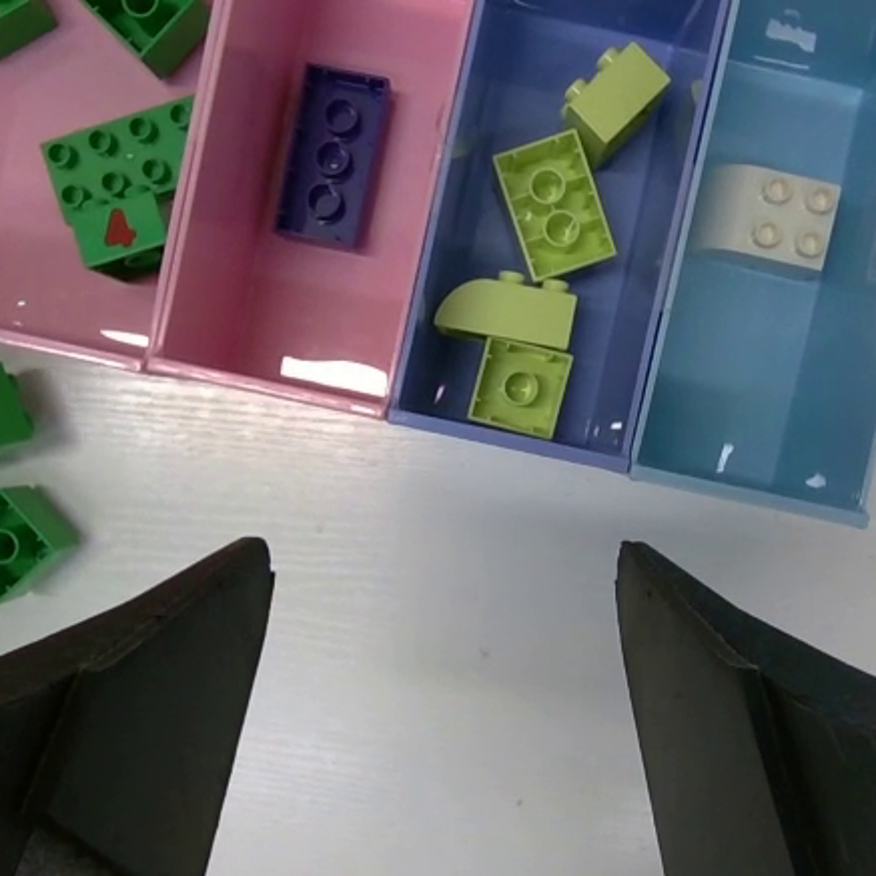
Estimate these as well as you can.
Between the purple brick @ [337, 153] and the beige brick @ [772, 209], which has the larger pixel column number, counting from the image's left edge: the purple brick @ [337, 153] or the beige brick @ [772, 209]?
=> the beige brick
Which half of the photo should I crop off to remove the beige brick @ [772, 209], right or left?
=> right
